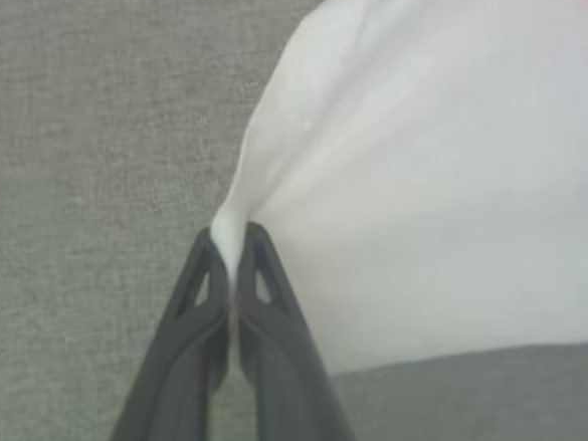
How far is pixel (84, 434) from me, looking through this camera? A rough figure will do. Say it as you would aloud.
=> Fourteen centimetres.
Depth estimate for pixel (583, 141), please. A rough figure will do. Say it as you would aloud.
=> Sixteen centimetres.
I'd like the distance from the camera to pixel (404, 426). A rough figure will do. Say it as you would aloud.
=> Fourteen centimetres.
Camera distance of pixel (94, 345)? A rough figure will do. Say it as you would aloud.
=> Fourteen centimetres.
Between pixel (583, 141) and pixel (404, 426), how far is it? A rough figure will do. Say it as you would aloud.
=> Eleven centimetres.
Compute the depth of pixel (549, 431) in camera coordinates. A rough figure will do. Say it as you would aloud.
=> Fifteen centimetres.
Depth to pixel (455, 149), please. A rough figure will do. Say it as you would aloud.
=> Sixteen centimetres.
